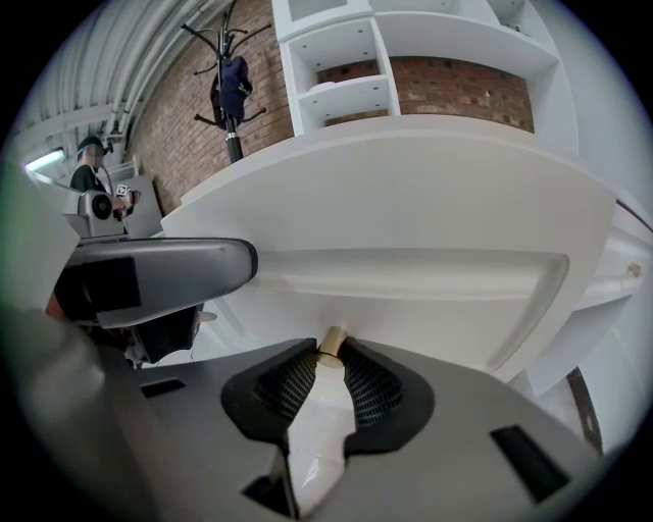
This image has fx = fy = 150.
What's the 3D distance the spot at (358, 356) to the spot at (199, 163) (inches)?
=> ~61.4 in.
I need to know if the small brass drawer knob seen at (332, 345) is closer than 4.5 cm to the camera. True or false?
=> False.
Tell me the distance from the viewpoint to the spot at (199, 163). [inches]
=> ~34.8 in.
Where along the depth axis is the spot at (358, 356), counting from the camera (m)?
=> ~0.084 m.
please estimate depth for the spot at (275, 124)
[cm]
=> ~63.5 cm.
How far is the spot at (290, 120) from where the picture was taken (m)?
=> ~0.610 m.
